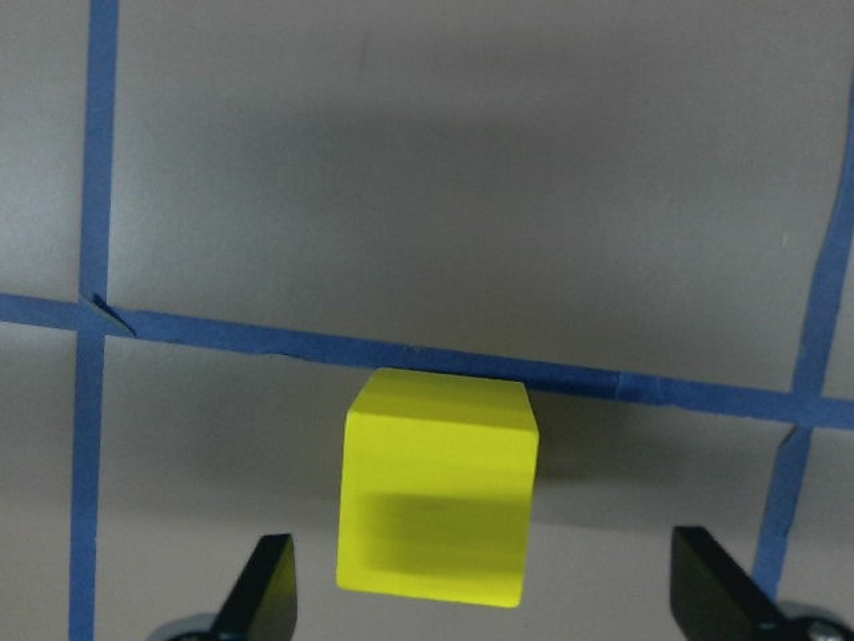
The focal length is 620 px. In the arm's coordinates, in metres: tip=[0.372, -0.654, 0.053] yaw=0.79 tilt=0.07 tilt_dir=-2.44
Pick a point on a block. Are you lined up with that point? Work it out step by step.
Block: at (441, 446)
Where the gripper would land: (478, 543)
Gap right in the picture ≈ -0.010 m
Gap up in the picture ≈ 0.026 m
Picture right, in the arm's axes = (cos(yaw), sin(yaw)) = (cos(0.79), sin(0.79)) = (0.704, 0.710)
Picture up, in the arm's axes = (-sin(yaw), cos(yaw)) = (-0.710, 0.704)
Move = gap right × picture right + gap up × picture up = -0.010 × (0.704, 0.710) + 0.026 × (-0.710, 0.704) = (-0.025, 0.011) m
Goal = tip + move = (0.372, -0.654) + (-0.025, 0.011) = (0.347, -0.643) m
Length of the move = √((-0.025)² + 0.011²) = 0.027 m
Lined up (within 0.02 m)? 0.027 ≥ 0.02, so no
